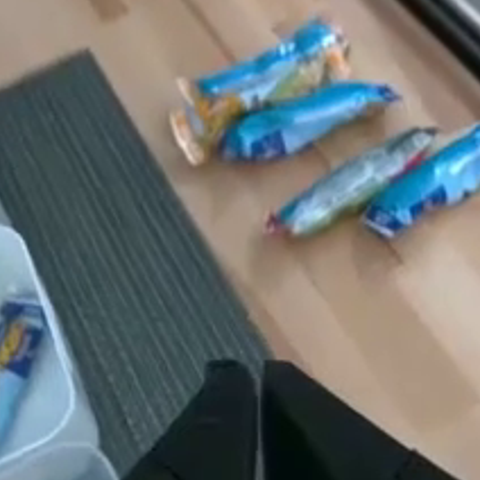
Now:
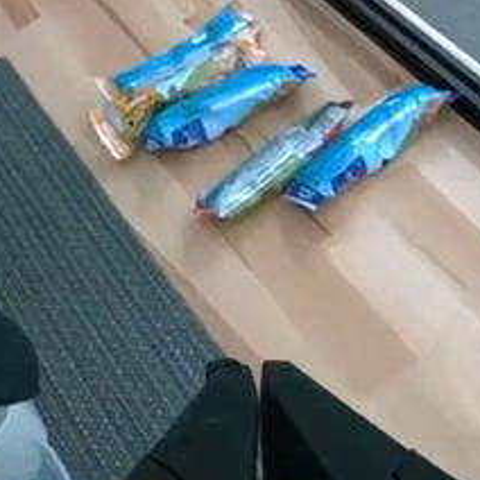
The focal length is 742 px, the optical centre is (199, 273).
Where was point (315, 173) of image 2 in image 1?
[394, 198]
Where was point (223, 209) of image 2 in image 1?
[296, 226]
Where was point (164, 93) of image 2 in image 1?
[246, 102]
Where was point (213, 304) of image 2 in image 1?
[278, 322]
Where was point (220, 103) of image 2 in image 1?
[302, 117]
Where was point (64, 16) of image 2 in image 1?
[152, 14]
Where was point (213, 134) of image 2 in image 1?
[293, 148]
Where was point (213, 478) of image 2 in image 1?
on the gripper
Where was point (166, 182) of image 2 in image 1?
[240, 192]
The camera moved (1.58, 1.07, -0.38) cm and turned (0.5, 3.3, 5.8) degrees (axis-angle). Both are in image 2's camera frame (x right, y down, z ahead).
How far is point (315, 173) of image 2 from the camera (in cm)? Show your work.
In image 1: (394, 198)
Lens distortion: small
Without the rotation = (394, 198) rotated by (-0.5, -3.3, -5.8) degrees = (341, 189)
Disparity in x = 341 - 315 = 26 px
Pixels from centre = 341 - 199 = 142 px
Depth = (focal length * move right - pixels from centre * move ahead) / disparity = (742 * 1.58 - 142 * (-0.38)) / 26 = (1172.36 - (-53.96)) / 26 = 1226.32 / 26 = 47.2 cm
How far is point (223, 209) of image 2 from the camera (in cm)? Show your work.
In image 1: (296, 226)
Lens distortion: small
Without the rotation = (296, 226) rotated by (-0.5, -3.3, -5.8) degrees = (248, 225)
Disparity in x = 248 - 223 = 25 px
Pixels from centre = 248 - 199 = 49 px
Depth = (focal length * move right - pixels from centre * move ahead) / disparity = (742 * 1.58 - 49 * (-0.38)) / 25 = (1172.36 - (-18.62)) / 25 = 1190.98 / 25 = 47.6 cm
